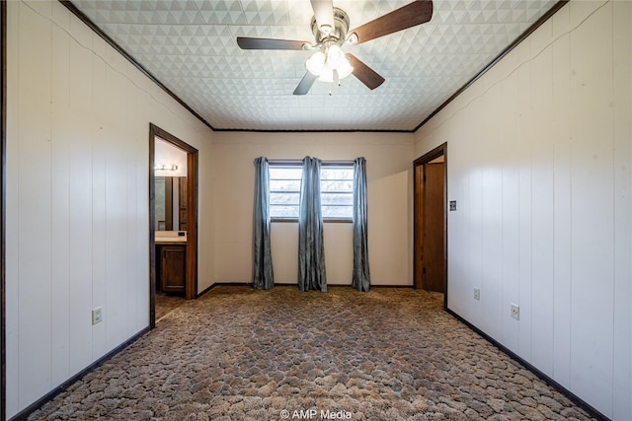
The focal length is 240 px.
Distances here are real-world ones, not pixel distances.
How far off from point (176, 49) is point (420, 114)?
2.88m

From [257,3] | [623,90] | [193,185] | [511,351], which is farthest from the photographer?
[193,185]

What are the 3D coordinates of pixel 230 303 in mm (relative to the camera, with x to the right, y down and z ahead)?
(-1113, 1209, 3166)

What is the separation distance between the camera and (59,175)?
1.55 m

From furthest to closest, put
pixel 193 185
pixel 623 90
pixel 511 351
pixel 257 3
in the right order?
pixel 193 185
pixel 511 351
pixel 257 3
pixel 623 90

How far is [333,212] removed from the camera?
3988mm

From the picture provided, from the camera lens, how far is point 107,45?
75.5 inches

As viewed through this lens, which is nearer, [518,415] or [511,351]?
[518,415]

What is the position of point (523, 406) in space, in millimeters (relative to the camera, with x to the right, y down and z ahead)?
(1250, 1182, 1462)

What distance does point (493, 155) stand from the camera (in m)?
2.19

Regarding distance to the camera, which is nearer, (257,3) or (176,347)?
(257,3)

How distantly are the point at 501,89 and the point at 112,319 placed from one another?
376 cm

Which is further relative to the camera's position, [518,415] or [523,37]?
[523,37]

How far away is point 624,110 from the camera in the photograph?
4.09ft

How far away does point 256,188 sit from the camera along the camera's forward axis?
12.7 feet

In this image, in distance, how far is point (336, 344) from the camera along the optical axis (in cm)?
217

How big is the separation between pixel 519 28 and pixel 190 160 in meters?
3.67

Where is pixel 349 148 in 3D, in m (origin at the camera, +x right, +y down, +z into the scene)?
(0.54, -1.01, 3.93)

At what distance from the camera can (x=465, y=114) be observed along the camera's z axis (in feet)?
8.45

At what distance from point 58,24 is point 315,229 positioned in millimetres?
3136

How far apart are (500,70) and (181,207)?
4.24m

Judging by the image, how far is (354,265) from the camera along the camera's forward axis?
3863mm

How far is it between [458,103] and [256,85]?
7.28 feet
